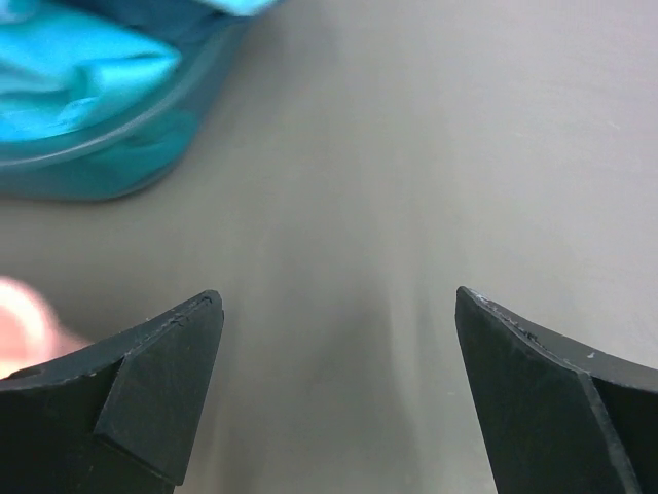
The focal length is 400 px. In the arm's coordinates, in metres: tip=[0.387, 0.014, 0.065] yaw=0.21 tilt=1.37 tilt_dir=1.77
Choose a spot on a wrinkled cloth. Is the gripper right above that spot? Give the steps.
Wrinkled cloth: at (74, 69)
Spot straight below the gripper: (334, 336)
Offset right in the picture ≈ -0.091 m
Offset up in the picture ≈ 0.063 m
Picture right, in the arm's axes = (cos(yaw), sin(yaw)) = (cos(0.21), sin(0.21)) = (0.978, 0.208)
Picture up, in the arm's axes = (-sin(yaw), cos(yaw)) = (-0.208, 0.978)
Move = offset right × picture right + offset up × picture up = -0.091 × (0.978, 0.208) + 0.063 × (-0.208, 0.978) = (-0.102, 0.043) m
Goal = tip + move = (0.387, 0.014) + (-0.102, 0.043) = (0.285, 0.057) m
Distance to move = √((-0.102)² + 0.043²) = 0.111 m
Lined up (within 0.02 m)? 0.111 ≥ 0.02, so no
